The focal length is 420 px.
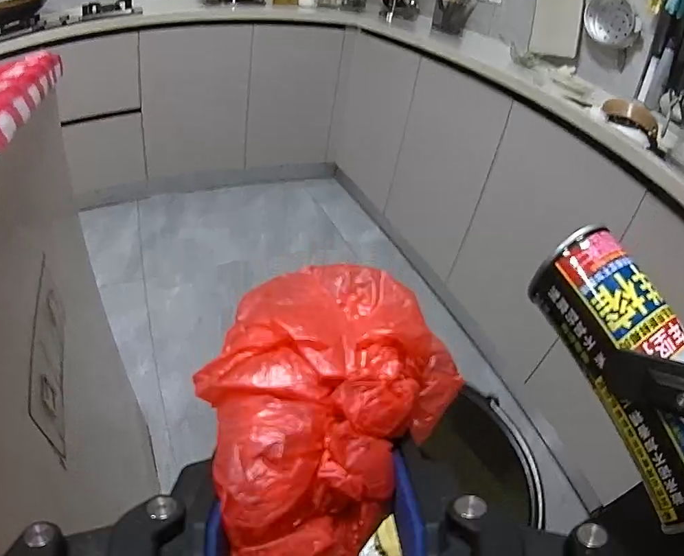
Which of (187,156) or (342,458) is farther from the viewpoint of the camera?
(187,156)

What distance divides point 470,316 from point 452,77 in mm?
749

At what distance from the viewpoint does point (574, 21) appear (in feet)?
3.813

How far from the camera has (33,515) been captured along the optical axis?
166 mm

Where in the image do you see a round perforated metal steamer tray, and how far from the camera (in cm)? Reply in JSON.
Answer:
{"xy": [612, 19], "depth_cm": 102.0}

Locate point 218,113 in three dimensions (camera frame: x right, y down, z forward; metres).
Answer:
(-0.484, -0.676, 1.560)

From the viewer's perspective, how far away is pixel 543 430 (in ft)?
3.464

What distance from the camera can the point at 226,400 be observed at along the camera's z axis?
9.2 cm

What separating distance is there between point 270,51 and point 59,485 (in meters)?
1.627

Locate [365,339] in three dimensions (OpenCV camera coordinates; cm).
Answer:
(0.6, 1.5, 10.2)

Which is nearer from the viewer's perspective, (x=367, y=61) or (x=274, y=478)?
(x=274, y=478)

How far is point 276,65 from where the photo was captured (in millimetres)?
1521

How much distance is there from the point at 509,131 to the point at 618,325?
1009 mm

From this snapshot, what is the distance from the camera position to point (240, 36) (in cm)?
137.9

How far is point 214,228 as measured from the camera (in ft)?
5.151

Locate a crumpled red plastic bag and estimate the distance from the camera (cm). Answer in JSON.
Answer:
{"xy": [319, 416], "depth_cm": 8.9}

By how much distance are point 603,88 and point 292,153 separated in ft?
4.369

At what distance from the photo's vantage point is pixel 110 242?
4.654 feet

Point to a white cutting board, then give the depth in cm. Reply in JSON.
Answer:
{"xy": [555, 18], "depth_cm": 123.0}

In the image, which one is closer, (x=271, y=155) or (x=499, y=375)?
(x=499, y=375)
